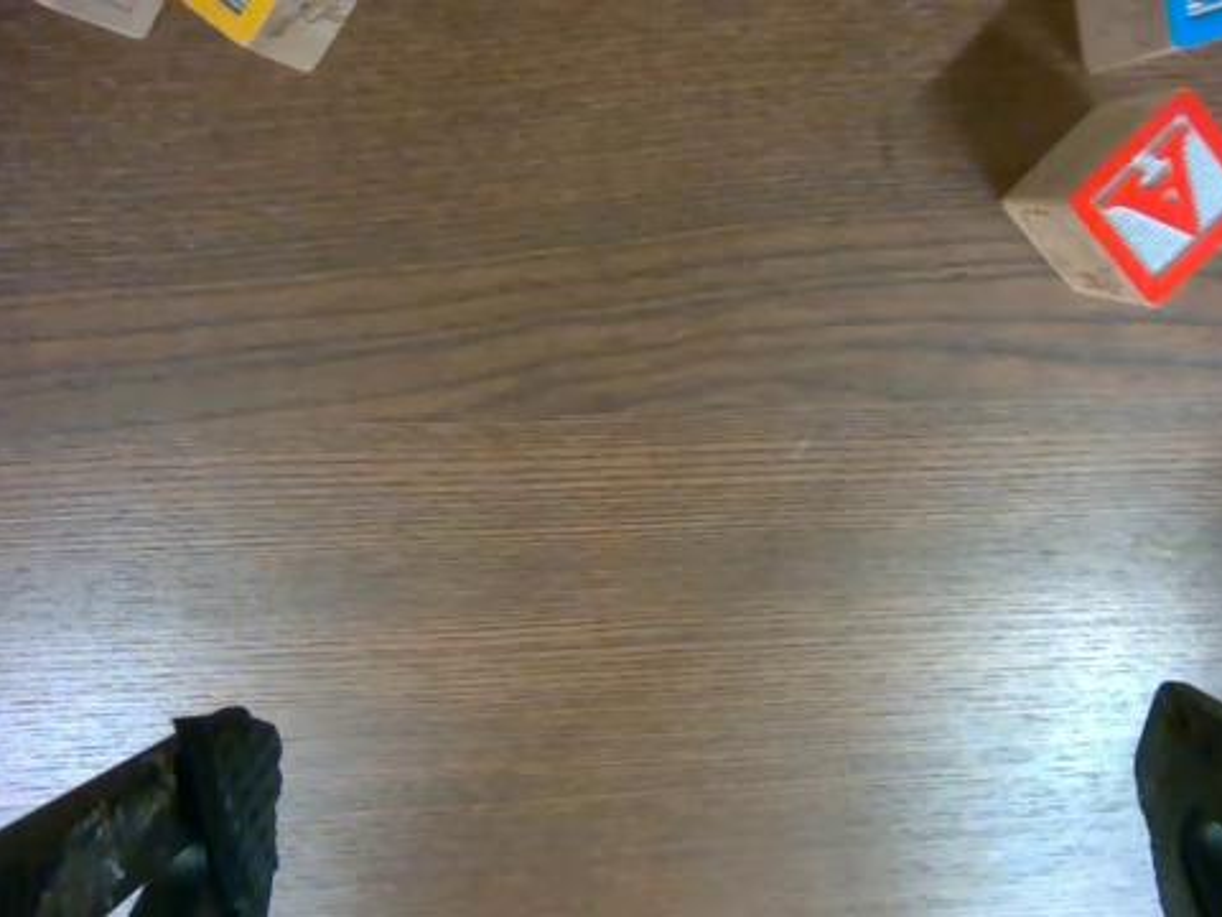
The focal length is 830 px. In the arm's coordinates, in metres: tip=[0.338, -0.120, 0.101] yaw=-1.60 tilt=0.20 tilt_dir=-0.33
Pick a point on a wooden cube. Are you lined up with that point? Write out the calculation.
Wooden cube: pixel (1131, 202)
Spot straight below the gripper: (653, 477)
Offset right in the picture: about 0.093 m
Offset up in the picture: about 0.065 m
Picture right, in the arm's axes = (cos(yaw), sin(yaw)) = (cos(-1.60), sin(-1.60)) = (-0.029, -1.000)
Picture up, in the arm's axes = (-sin(yaw), cos(yaw)) = (1.000, -0.029)
Move = offset right * picture right + offset up * picture up = 0.093 * (-0.029, -1.000) + 0.065 * (1.000, -0.029) = (0.062, -0.095) m
New position = tip + move = (0.338, -0.120) + (0.062, -0.095) = (0.400, -0.215) m
Distance to move = sqrt(0.062^2 + (-0.095)^2) = 0.113 m
Lined up (within 0.02 m)? 0.113 >= 0.02, so no
